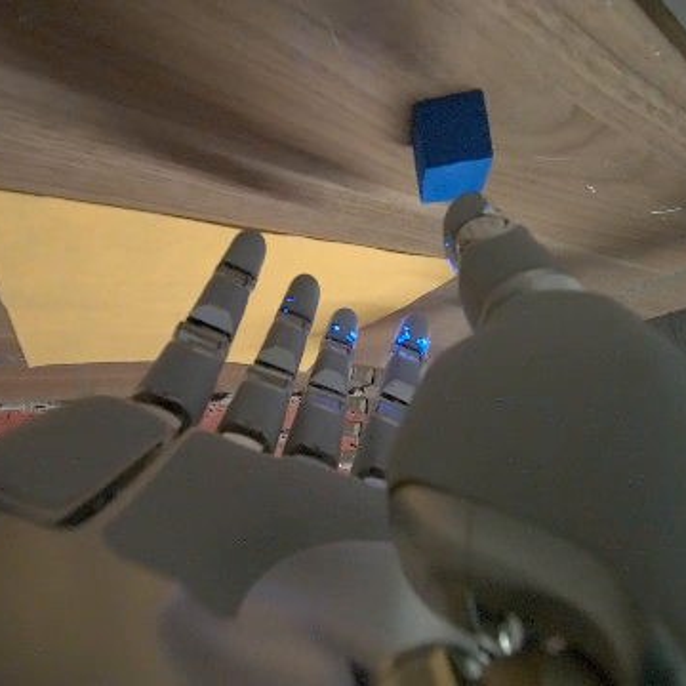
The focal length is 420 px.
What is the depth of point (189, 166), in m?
0.178
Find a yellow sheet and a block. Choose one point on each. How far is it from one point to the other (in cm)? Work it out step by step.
Yellow sheet: at (100, 269), depth ≈ 25.2 cm
Block: at (450, 130), depth ≈ 16.0 cm
Offset in the image plane ≈ 18.8 cm
Depth offset = 25.2 − 16.0 = 9.2 cm
Straight-line distance = √(offset in the image plane² + depth offset²) = √(18.8² + 9.2²) = 20.9 cm
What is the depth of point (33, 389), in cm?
53.5
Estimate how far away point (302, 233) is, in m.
0.246
